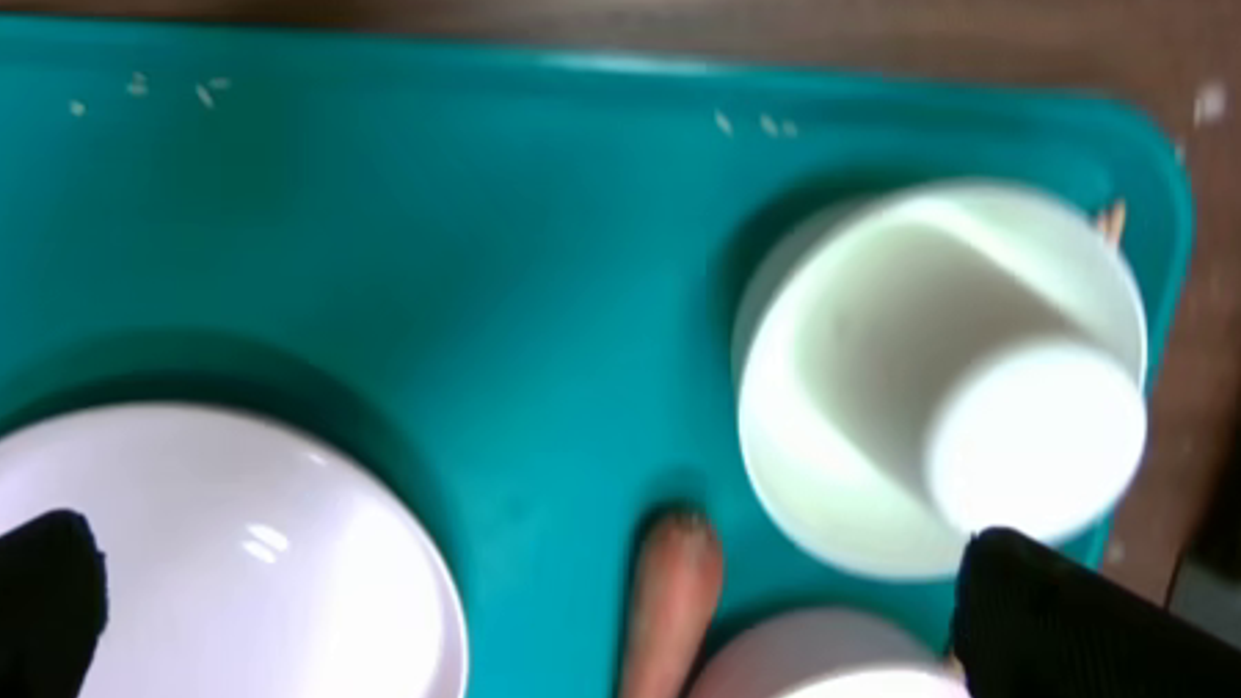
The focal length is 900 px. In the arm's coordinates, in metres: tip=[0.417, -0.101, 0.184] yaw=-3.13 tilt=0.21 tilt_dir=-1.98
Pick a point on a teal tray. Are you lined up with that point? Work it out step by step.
Teal tray: at (409, 246)
Going straight down, the gripper lands at: (476, 199)
Offset right in the image ≈ -0.021 m
Offset up in the image ≈ -0.015 m
Image right, in the arm's axes = (cos(yaw), sin(yaw)) = (cos(-3.13), sin(-3.13)) = (-1.000, -0.012)
Image up, in the arm's axes = (-sin(yaw), cos(yaw)) = (0.012, -1.000)
Move = offset right · image right + offset up · image up = -0.021 · (-1.000, -0.012) + (-0.015) · (0.012, -1.000) = (0.021, 0.015) m
Goal = tip + move = (0.417, -0.101) + (0.021, 0.015) = (0.438, -0.086) m
Length of the move = √(0.021² + 0.015²) = 0.026 m
Lined up (within 0.02 m)? 0.026 ≥ 0.02, so no
